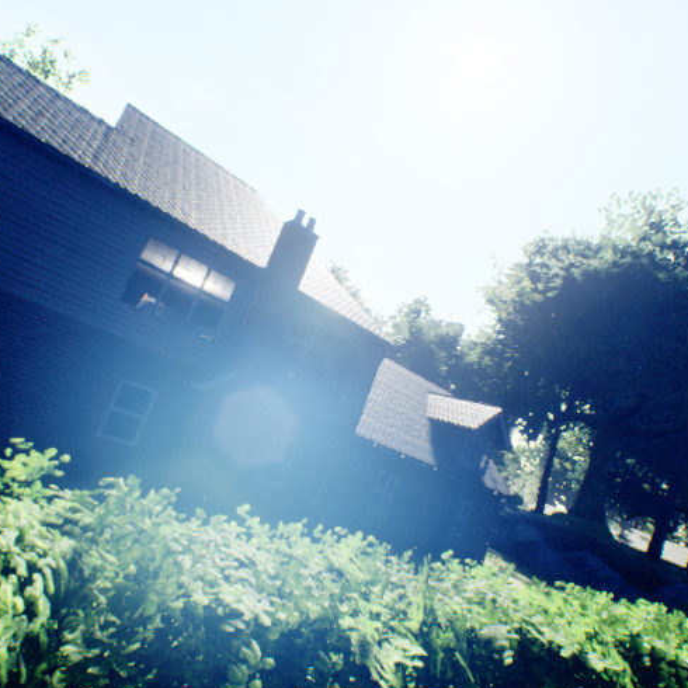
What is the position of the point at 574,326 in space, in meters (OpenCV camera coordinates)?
(19.59, -1.48, 40.57)

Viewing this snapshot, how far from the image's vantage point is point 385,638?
393 cm

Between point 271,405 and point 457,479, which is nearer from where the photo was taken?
point 271,405

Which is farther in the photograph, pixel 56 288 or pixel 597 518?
pixel 597 518

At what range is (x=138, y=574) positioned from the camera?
248 centimetres

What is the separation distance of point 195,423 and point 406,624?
30.0 ft

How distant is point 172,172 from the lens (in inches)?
539

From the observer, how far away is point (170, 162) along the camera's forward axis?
46.6ft

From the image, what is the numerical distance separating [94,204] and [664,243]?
141 ft

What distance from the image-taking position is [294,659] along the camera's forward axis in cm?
301

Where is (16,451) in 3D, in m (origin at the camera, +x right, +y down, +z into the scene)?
(-7.73, 2.53, 9.90)

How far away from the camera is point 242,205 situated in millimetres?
16086

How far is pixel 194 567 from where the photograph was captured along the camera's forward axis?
2829 millimetres

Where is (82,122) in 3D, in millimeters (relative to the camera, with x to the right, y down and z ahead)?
(-7197, -6051, 11737)

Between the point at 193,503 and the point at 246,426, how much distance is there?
2.54 meters

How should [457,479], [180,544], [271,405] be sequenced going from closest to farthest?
[180,544]
[271,405]
[457,479]

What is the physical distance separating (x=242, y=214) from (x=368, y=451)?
9653 millimetres

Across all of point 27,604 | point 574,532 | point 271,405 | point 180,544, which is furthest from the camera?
point 574,532

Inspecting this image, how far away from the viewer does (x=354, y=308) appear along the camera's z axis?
16608 mm

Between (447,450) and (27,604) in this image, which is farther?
(447,450)

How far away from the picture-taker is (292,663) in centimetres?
328

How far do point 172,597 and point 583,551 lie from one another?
111ft

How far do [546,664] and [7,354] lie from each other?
1137cm
